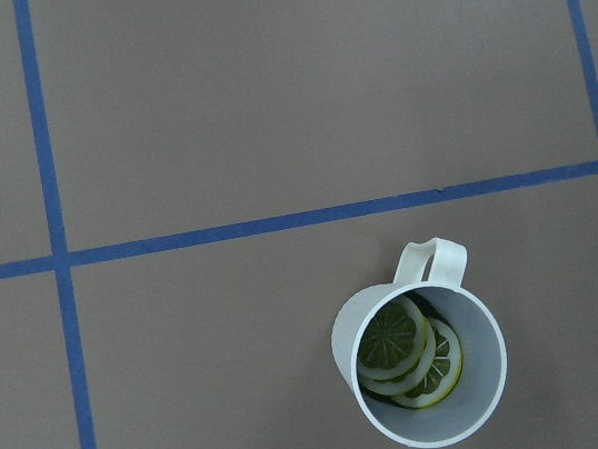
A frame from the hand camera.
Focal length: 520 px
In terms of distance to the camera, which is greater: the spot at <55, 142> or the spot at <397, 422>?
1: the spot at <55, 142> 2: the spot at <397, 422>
1: the spot at <55, 142>
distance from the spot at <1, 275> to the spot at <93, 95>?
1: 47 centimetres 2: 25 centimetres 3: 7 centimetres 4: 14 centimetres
4: 14 centimetres
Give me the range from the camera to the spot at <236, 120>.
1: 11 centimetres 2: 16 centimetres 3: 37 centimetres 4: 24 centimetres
3: 37 centimetres
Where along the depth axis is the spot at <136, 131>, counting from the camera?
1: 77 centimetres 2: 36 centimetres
2: 36 centimetres
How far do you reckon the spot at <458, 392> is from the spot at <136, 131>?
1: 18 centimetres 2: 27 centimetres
2: 27 centimetres
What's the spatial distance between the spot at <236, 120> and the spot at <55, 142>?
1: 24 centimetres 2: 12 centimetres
2: 12 centimetres
